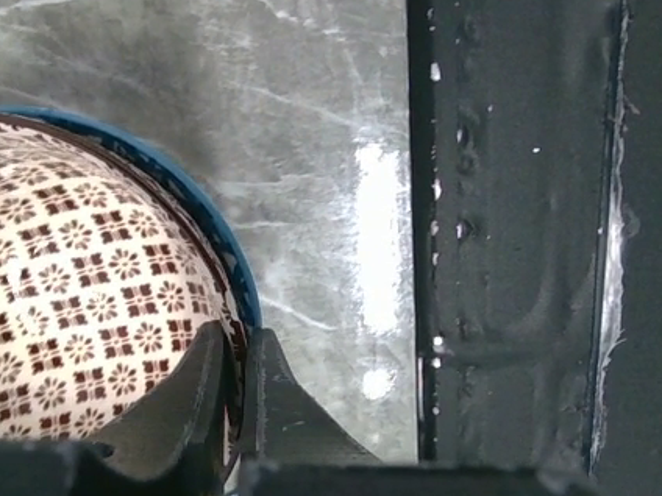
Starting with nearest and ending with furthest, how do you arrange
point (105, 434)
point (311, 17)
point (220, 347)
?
point (105, 434), point (220, 347), point (311, 17)

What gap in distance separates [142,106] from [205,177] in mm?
30

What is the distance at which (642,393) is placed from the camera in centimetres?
24.3

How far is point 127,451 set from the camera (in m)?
0.071

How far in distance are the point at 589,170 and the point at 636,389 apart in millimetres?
88

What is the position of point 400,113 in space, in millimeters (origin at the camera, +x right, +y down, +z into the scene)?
(22, -45, 207)

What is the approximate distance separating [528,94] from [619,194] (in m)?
0.049

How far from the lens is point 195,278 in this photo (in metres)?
0.174

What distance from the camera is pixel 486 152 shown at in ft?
0.701

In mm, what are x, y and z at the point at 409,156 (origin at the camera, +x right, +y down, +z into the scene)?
(26, -31, 211)

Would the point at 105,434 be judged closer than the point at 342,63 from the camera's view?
Yes

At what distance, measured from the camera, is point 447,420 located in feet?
0.786

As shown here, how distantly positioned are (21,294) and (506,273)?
0.540 feet

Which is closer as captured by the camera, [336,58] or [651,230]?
[336,58]

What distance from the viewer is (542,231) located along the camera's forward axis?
0.223 meters

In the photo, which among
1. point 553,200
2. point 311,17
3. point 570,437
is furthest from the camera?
point 570,437

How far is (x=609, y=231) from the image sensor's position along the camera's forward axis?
225 millimetres

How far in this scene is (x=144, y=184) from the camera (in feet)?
0.462

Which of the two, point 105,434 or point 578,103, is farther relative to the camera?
point 578,103

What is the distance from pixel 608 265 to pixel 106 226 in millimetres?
174

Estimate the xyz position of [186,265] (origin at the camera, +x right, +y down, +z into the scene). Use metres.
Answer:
(-0.042, 0.005, 0.175)

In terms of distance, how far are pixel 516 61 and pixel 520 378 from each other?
11.5 centimetres

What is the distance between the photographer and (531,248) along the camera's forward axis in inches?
8.83
